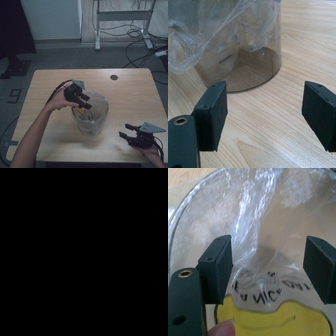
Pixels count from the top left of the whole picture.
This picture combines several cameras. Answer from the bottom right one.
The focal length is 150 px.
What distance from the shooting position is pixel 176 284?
69 millimetres

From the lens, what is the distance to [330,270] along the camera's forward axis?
79 mm

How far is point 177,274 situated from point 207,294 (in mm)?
18

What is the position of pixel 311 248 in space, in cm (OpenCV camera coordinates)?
(4.0, -0.3, 10.1)

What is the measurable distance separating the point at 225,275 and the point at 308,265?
0.058m

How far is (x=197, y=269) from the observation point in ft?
0.261

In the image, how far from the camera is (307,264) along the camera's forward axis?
10.9 centimetres

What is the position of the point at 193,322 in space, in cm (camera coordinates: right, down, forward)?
(-1.9, 2.3, 5.1)

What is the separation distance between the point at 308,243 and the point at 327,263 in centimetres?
2.7

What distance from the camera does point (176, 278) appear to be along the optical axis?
74 mm

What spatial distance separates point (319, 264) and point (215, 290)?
6.2cm

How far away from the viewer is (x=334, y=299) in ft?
0.268

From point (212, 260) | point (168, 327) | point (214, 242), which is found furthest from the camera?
point (214, 242)

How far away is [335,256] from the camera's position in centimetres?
8.0

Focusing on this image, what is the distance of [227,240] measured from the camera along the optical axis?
10.3cm

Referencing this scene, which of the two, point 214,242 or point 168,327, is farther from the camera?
point 214,242

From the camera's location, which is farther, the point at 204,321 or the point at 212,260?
the point at 212,260

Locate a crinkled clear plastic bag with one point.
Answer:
[279,213]
